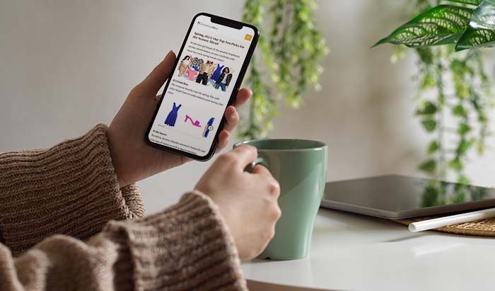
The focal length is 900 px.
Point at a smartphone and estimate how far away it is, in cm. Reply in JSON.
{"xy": [201, 86], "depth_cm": 92.4}
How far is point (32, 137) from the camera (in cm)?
124.9
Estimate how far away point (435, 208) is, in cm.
90.0
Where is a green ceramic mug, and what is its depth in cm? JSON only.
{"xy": [293, 192], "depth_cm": 78.0}
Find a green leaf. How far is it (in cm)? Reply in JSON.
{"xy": [432, 27], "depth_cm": 89.1}
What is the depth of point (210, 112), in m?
0.917
